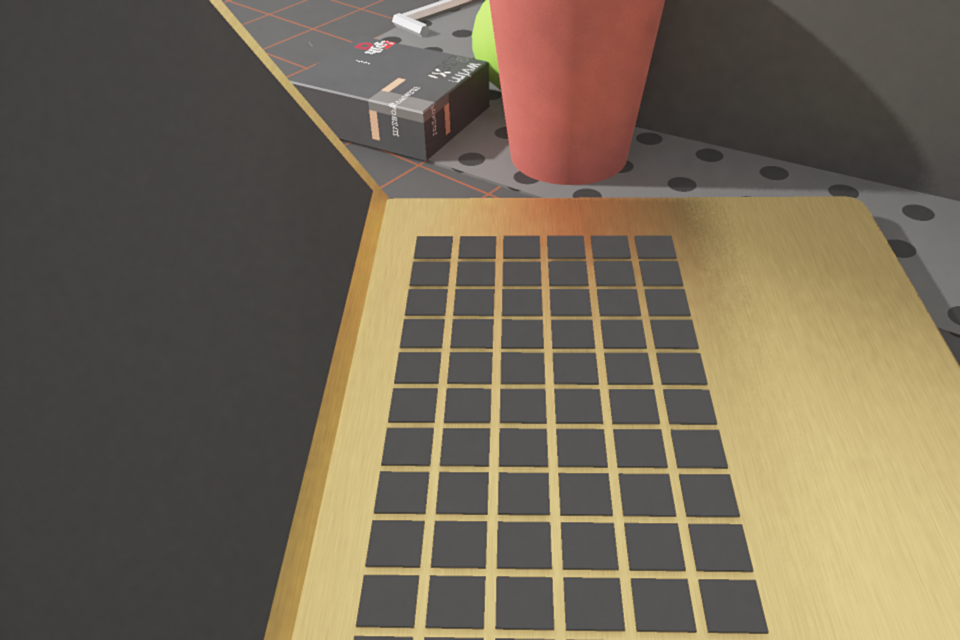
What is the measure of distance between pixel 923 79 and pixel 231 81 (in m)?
0.302

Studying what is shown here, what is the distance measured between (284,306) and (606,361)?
116 mm

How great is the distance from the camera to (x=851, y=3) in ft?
1.262

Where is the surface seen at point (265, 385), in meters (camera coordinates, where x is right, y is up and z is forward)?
(-0.067, -0.020, 0.267)

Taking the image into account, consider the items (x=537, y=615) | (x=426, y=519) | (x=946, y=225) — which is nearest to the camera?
(x=537, y=615)

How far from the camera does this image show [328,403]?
11.50 inches

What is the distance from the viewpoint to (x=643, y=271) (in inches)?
13.86

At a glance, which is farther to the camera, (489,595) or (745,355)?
(745,355)

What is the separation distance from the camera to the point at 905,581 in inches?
9.45

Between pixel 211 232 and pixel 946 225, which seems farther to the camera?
pixel 946 225

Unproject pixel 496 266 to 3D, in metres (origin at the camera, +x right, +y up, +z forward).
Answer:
(0.007, 0.022, 0.359)

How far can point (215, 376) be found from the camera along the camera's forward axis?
249mm

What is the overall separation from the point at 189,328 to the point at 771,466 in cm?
18.4

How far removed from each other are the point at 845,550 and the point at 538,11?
246 millimetres

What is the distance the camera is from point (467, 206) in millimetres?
395

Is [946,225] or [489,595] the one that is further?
[946,225]

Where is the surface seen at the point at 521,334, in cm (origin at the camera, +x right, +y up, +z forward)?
(1.6, -0.5, 32.4)

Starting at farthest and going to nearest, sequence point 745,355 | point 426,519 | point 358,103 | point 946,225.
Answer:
point 358,103, point 946,225, point 745,355, point 426,519

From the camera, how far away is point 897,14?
1.239 feet

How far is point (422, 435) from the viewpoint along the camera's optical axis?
0.286 m

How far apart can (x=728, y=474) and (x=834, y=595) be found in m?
0.047

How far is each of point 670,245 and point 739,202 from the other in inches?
2.00

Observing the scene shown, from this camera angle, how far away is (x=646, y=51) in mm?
394
